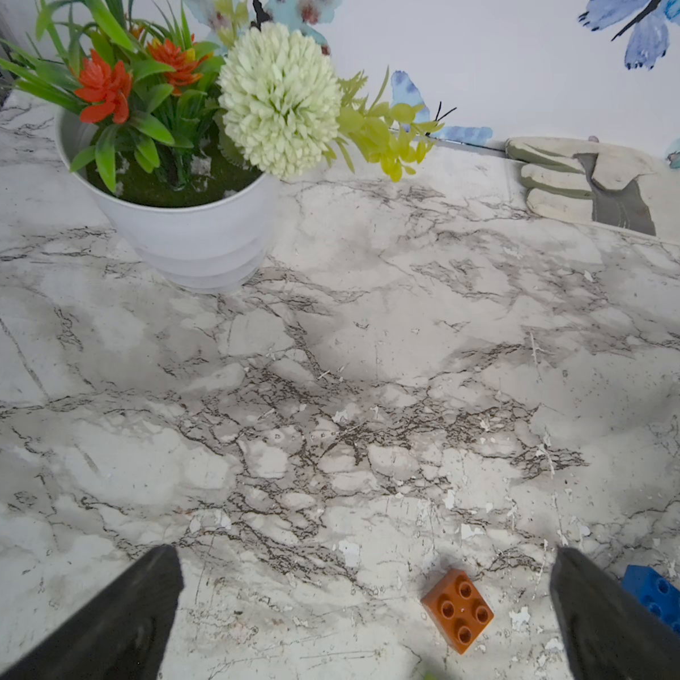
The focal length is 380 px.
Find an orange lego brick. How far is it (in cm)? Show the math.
Position in the image: (454, 603)
Endpoints: (437, 625), (480, 595)
Size in the image = sqrt((480 - 437)**2 + (625 - 595)**2) = 52 px
Physical size ~ 3.3 cm
Distance from the camera = focal length * physical size / size in the image = 380 * 3.3 / 52 = 24.1 cm
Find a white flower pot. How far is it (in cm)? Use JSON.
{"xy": [204, 244], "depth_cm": 24.0}
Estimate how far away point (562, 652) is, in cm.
25.8
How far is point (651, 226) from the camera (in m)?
0.421
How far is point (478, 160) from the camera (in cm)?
43.4
